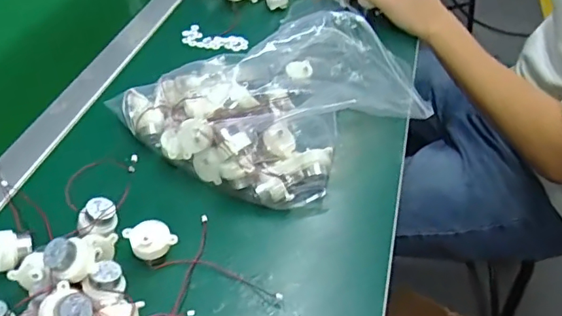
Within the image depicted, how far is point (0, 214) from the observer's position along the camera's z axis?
1.432 feet

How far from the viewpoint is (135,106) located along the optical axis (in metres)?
0.513

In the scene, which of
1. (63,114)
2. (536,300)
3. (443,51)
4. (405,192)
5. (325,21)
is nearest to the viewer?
(63,114)

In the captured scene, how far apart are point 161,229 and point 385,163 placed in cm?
25.8

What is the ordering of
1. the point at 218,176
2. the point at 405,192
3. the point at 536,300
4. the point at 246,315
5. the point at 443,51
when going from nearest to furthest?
the point at 246,315
the point at 218,176
the point at 443,51
the point at 405,192
the point at 536,300

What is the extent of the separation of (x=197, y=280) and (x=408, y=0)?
0.498m

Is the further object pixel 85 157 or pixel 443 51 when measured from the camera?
pixel 443 51

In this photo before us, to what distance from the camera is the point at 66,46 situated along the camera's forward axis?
798 mm

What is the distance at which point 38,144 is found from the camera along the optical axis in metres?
0.494

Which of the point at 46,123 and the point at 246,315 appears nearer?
the point at 246,315

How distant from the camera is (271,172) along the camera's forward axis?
1.529ft

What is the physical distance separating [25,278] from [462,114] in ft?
2.415

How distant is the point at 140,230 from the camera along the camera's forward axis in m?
0.409

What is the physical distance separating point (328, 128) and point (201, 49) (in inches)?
9.20

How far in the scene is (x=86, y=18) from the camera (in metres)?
0.816

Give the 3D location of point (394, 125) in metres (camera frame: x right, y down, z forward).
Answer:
(0.129, -0.037, 0.572)

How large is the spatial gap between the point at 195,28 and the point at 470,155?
0.453 metres

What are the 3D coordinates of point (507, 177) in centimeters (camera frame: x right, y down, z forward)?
(33.5, 2.9, 75.2)

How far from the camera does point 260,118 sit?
1.618 feet

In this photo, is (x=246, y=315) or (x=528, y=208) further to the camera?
(x=528, y=208)

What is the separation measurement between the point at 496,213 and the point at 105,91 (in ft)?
1.847

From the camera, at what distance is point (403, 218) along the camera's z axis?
740 millimetres

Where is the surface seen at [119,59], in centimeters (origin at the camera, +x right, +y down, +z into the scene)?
(-19.7, -12.0, 60.0)
